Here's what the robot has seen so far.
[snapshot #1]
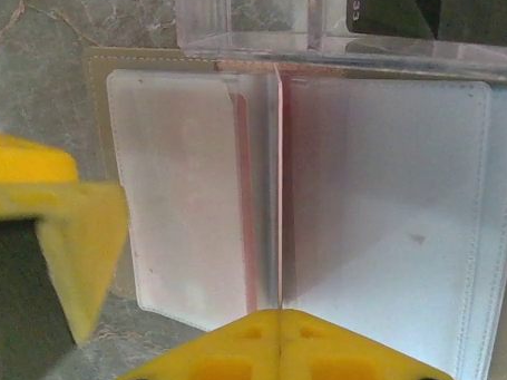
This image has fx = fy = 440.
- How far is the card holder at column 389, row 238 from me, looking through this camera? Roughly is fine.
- 13 centimetres from the camera.
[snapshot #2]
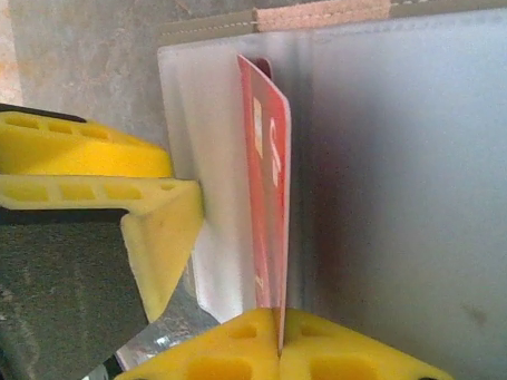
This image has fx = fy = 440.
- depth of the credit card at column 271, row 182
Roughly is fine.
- 8 centimetres, roughly.
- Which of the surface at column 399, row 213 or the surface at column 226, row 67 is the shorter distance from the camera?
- Pretty sure it's the surface at column 399, row 213.
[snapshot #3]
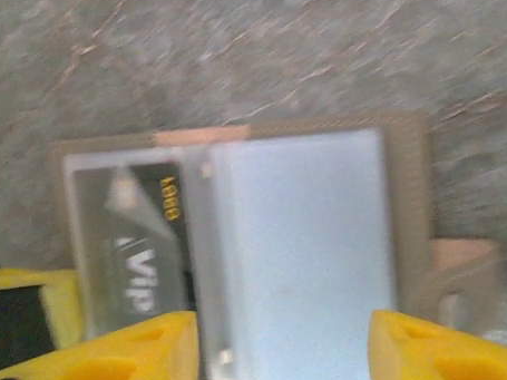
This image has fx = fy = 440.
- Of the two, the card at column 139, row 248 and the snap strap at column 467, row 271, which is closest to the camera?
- Looks like the snap strap.
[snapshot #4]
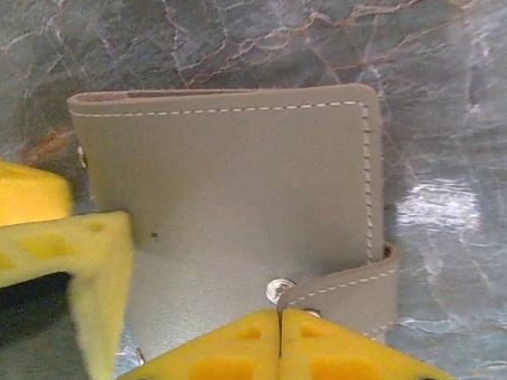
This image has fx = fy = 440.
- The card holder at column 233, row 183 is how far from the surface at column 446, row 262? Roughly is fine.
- Close to 6 centimetres.
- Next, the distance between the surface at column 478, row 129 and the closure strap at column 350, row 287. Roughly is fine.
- About 5 centimetres apart.
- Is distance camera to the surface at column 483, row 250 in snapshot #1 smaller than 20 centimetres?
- Yes.
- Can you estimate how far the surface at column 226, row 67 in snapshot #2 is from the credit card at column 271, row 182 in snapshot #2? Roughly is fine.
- Estimated: 5 centimetres.
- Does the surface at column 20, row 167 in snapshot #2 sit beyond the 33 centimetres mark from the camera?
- No.
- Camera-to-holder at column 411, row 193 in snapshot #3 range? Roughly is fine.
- The depth is 13 centimetres.
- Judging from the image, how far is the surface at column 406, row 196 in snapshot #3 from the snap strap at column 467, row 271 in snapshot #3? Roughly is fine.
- Roughly 3 centimetres.
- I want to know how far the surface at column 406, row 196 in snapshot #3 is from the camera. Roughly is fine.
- Depth: 14 centimetres.
